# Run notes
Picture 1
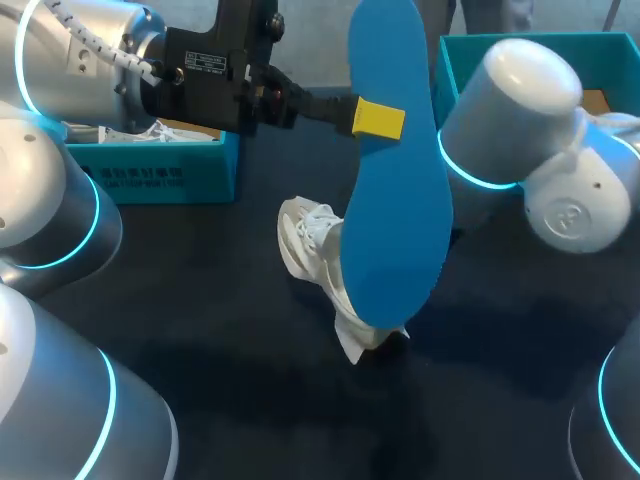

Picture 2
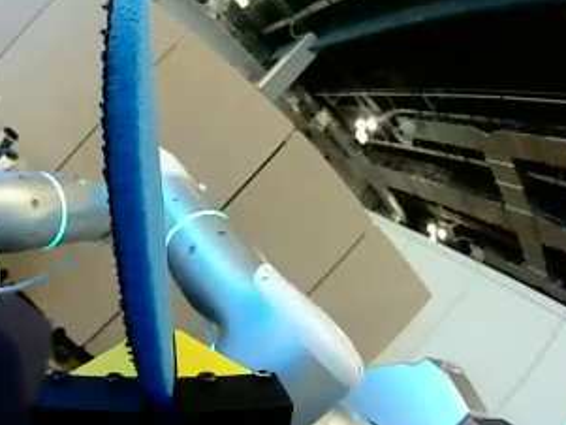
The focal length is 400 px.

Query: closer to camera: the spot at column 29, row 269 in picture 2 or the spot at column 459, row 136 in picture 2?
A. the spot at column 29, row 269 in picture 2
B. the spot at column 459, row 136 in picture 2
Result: A
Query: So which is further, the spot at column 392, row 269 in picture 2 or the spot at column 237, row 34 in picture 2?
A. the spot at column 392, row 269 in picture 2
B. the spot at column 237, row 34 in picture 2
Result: B
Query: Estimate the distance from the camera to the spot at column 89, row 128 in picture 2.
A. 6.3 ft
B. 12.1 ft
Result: A
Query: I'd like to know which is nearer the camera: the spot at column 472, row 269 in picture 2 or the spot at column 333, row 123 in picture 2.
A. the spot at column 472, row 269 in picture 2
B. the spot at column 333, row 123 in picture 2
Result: A
